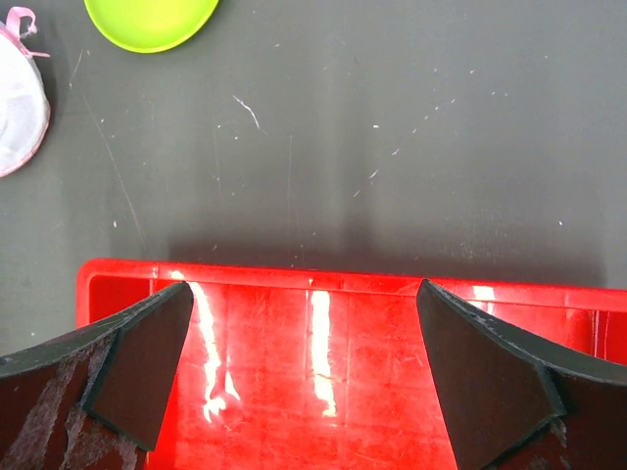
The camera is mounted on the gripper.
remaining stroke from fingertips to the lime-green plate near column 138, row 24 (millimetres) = 320
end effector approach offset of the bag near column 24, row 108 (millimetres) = 250
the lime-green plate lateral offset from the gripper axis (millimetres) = 167 left
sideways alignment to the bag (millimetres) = 272 left
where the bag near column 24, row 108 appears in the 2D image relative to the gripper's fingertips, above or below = above
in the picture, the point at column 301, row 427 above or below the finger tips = below
